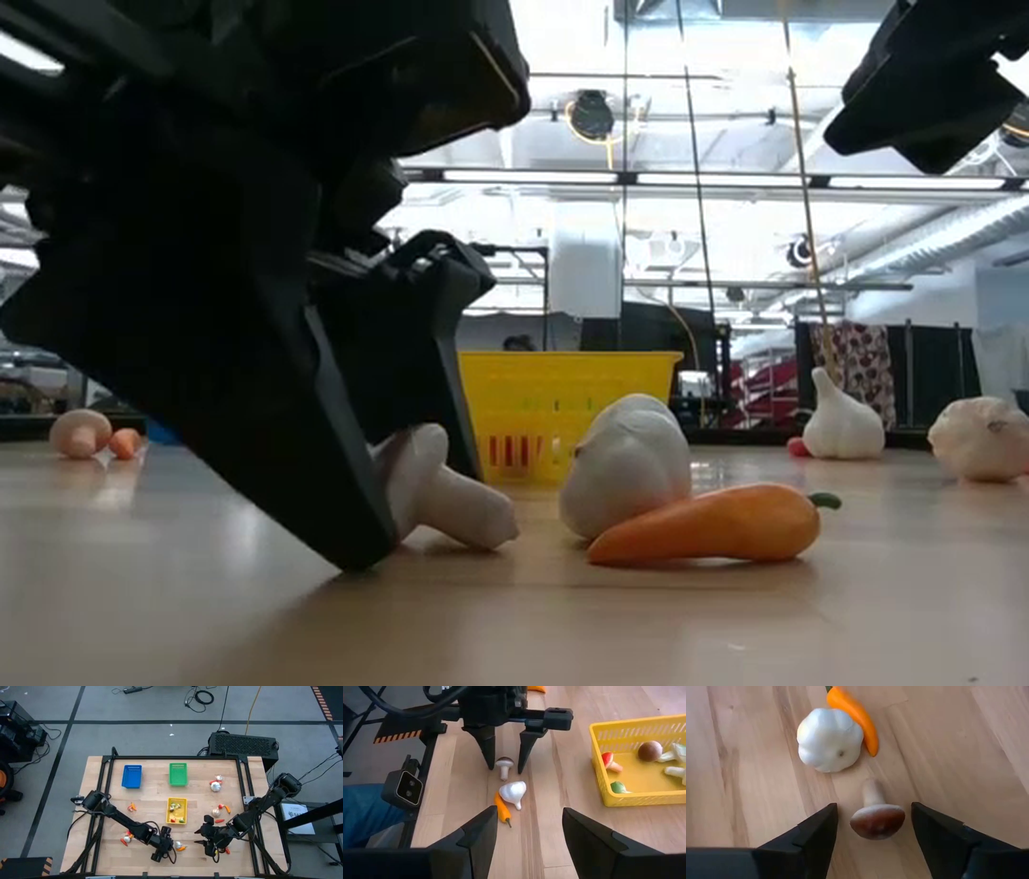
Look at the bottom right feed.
**up or down in the picture so the gripper points at the mushroom located at <877, 812>**
In my own camera frame, to point at the mushroom located at <877, 812> I have to go up.

**What's the camera depth reading for the mushroom located at <877, 812>, in cm?**
From where the picture was taken, the mushroom located at <877, 812> is about 8.2cm away.

